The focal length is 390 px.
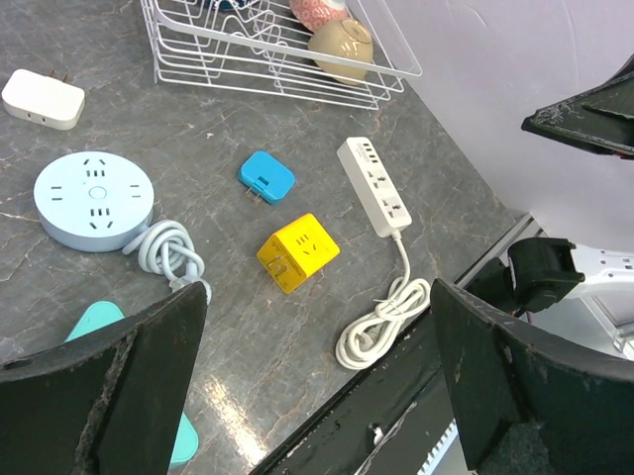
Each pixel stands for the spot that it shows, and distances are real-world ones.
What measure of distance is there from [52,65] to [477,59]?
0.70 metres

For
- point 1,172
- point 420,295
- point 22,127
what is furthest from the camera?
point 420,295

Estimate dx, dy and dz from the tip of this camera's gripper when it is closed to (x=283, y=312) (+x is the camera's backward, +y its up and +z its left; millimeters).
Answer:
(-291, -64, 42)

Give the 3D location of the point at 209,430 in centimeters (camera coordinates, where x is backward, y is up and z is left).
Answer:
(-35.1, -17.5, 10.3)

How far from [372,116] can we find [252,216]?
34.3 cm

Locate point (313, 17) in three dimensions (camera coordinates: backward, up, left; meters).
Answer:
(-0.675, 0.389, 0.016)

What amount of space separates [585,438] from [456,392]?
6.0cm

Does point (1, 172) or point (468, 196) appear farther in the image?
point (468, 196)

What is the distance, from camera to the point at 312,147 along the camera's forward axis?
58.5cm

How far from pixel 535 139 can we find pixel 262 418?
27.58 inches

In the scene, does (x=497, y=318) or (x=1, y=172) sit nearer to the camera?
(x=497, y=318)

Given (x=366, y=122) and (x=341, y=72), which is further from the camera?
(x=366, y=122)

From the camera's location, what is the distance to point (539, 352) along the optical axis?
0.257ft

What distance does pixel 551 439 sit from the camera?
0.07 m

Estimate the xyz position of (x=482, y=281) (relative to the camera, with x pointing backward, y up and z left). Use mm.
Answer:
(-584, -64, -243)

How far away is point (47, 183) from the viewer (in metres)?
0.35

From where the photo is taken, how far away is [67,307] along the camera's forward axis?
0.34m

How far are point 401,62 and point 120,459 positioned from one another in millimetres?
907

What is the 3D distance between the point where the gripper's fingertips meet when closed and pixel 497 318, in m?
0.07

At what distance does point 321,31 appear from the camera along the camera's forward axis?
24.99 inches

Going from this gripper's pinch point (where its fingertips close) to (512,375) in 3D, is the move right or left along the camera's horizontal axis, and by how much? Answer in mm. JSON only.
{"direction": "right", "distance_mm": 44}

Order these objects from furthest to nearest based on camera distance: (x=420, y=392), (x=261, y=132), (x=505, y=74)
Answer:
(x=505, y=74), (x=261, y=132), (x=420, y=392)

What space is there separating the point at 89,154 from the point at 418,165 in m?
0.52

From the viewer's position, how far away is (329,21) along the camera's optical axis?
26.60 inches

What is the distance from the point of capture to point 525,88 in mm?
718

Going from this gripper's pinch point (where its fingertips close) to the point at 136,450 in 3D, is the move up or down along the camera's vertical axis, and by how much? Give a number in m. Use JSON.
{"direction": "down", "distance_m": 0.033}

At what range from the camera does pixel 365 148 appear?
23.41 inches
